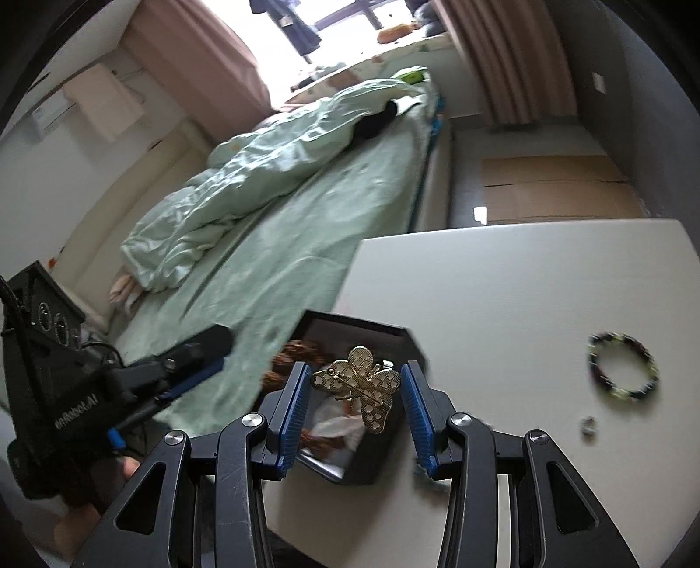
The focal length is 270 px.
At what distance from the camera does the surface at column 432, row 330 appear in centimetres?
about 23.0 cm

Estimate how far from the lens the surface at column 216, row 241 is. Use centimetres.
about 73.7 cm

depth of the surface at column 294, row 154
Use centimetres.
about 62.4 cm

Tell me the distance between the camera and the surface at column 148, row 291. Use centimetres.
about 100.0 cm

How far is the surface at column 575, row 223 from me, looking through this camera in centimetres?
about 20.1 cm

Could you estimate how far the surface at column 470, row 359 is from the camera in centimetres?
about 19.6 cm

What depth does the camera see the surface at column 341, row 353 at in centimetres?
about 22.8 cm

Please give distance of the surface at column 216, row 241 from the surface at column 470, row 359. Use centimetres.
about 77.9 cm

